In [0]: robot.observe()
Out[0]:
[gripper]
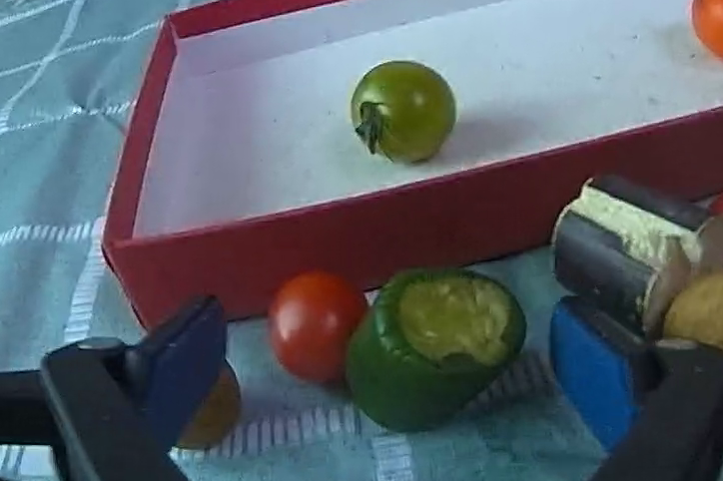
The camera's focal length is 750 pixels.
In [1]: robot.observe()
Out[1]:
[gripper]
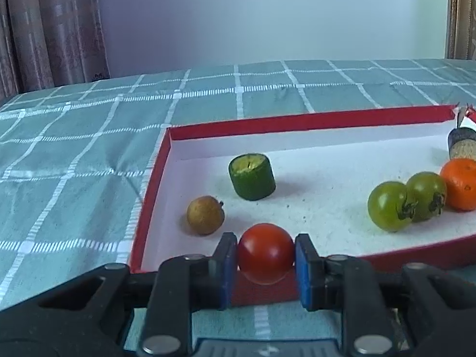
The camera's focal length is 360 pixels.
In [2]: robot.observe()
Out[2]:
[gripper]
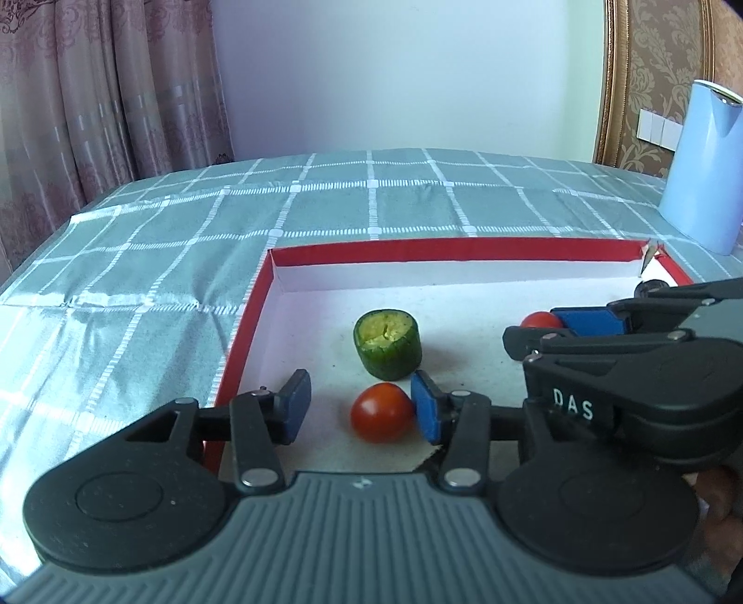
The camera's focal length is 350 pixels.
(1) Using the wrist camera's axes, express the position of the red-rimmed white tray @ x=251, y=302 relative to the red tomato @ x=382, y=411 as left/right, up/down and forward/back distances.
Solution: 70 mm left, 45 mm up and 46 mm forward
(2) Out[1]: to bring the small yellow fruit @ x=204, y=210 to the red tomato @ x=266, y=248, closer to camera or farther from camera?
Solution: closer
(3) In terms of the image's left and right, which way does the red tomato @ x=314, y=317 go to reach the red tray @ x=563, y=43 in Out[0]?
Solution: right
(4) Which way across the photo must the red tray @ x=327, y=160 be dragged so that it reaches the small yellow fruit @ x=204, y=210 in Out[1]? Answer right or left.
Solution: left
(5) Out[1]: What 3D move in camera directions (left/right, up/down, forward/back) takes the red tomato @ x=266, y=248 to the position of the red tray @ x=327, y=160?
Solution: 56 mm right, 32 mm up and 190 mm forward
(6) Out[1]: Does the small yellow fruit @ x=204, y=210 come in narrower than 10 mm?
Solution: no
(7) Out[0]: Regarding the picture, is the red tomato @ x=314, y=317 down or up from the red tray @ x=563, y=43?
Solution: down
